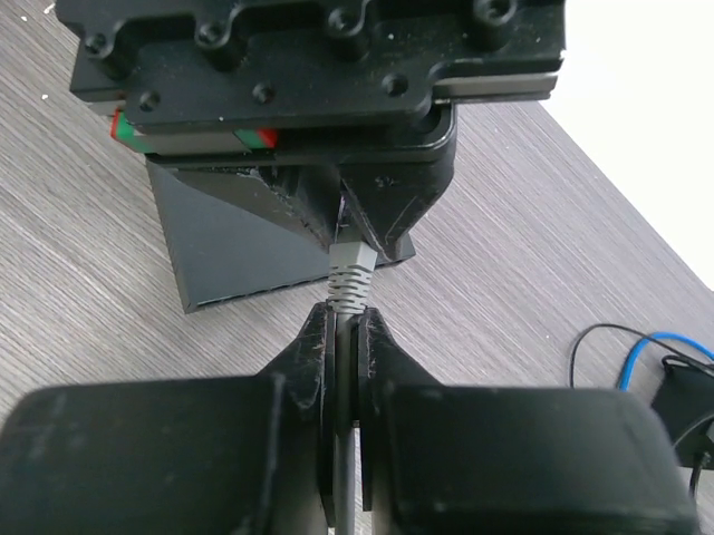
[INFO] more distant of the point at (524, 122) / the point at (238, 264): point at (524, 122)
[INFO] more distant of the point at (88, 488) / the point at (187, 318): point at (187, 318)
[INFO] more distant of the point at (326, 422) / the point at (405, 262): point at (405, 262)
[INFO] the point at (326, 422) / the point at (524, 122) distance (cm): 47.5
[INFO] range the point at (187, 318) to the point at (405, 262) (cm): 16.4
[INFO] camera-to-point at (450, 290) distance (cm): 35.0
[INFO] Euclidean distance the point at (238, 264) to the point at (88, 488) (cm): 22.5
